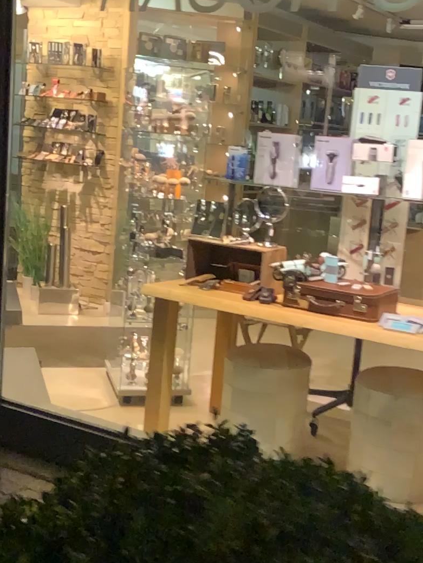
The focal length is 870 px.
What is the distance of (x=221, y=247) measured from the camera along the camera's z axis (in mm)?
4088

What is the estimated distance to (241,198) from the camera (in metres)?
4.09

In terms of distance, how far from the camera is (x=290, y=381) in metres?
3.96

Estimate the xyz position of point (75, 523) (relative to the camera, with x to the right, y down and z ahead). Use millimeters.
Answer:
(-177, 314, 1134)

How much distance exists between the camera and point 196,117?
14.6 feet

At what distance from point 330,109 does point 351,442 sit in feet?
5.37

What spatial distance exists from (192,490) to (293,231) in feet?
10.7

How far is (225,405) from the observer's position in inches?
154

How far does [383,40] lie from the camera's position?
291 cm

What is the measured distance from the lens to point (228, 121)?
4.40 metres

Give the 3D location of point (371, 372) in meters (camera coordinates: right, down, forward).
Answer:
(0.69, 0.39, 3.72)

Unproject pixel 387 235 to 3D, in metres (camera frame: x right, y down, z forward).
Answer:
(0.79, -0.21, 3.85)

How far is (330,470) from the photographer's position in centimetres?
139

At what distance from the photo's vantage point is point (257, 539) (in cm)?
107
